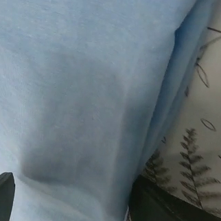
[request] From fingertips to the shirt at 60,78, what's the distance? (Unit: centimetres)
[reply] about 5.5 centimetres
